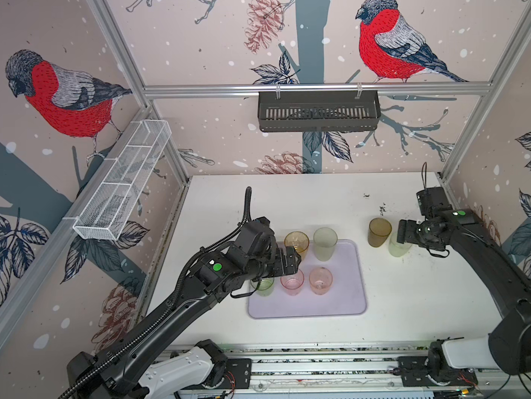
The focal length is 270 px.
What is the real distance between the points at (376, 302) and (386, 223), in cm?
26.3
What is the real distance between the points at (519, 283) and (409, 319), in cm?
44.5
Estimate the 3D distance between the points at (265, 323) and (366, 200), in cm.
62.3
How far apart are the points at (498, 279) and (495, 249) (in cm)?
6.5
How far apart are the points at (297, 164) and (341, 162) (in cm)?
19.7
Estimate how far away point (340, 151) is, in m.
1.188
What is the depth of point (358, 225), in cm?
106.9
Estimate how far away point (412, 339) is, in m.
0.801
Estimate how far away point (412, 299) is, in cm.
87.7
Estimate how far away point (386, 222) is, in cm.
95.7
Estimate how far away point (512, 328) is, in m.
0.422
